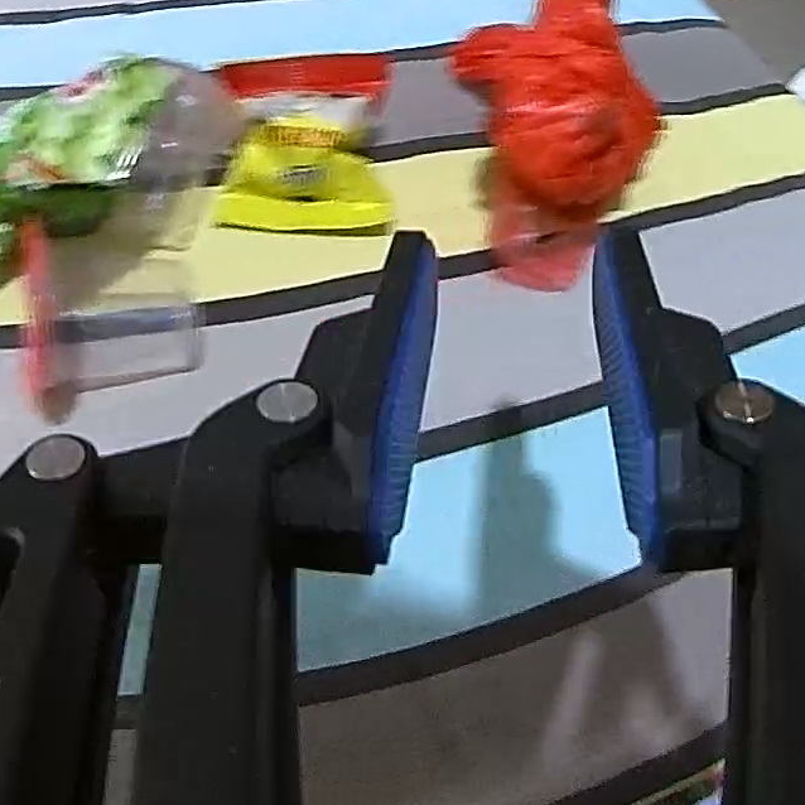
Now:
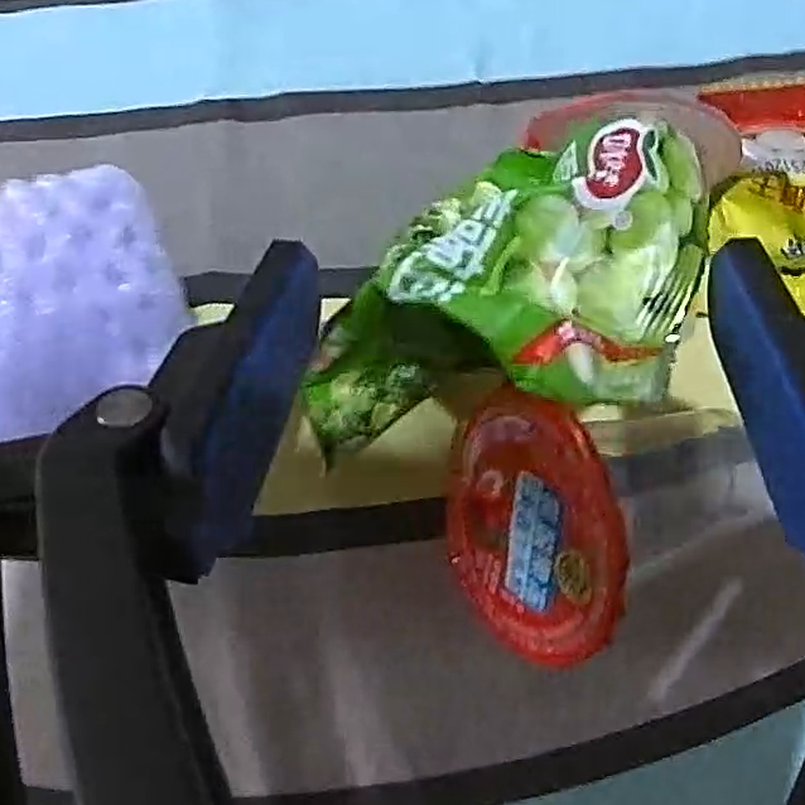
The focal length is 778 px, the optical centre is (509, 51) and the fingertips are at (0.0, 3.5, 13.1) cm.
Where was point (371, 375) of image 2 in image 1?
out of view
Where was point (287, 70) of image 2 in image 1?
out of view
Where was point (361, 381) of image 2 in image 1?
out of view
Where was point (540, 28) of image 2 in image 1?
[172, 44]
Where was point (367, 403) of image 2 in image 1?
out of view
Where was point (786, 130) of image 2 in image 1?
[289, 92]
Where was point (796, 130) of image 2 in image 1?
[298, 92]
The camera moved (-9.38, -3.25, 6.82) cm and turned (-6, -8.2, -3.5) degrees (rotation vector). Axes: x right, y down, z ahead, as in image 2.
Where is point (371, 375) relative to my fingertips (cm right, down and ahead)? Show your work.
Match in image 1: out of view, so can't triangulate
Estimated depth: about 11.4 cm
Right of the camera: about -2.2 cm
Down from the camera: about 5.1 cm
From the fingertips = (right, down, depth) - fingertips = (-2.2, 5.1, 11.4) - (0.0, 3.5, 13.1) = (-2.2, 1.6, -1.7) cm
Would the fingertips close on that exact spot? maybe
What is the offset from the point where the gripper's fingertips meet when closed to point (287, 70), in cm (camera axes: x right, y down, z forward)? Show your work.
Match in image 1: out of view, so can't triangulate
Estimated depth: about 19.5 cm
Right of the camera = (x - centre x) * depth / focal length = (287 - 509) * 19.5 / 778 = -5.6 cm
Down from the camera = (y - centre y) * depth / focal length = (70 - 51) * 19.5 / 778 = 0.5 cm
From the fingertips = (right, down, depth) - fingertips = (-5.6, 0.5, 19.5) - (0.0, 3.5, 13.1) = (-5.6, -3.0, 6.4) cm
Would the fingertips close on that exact spot? no
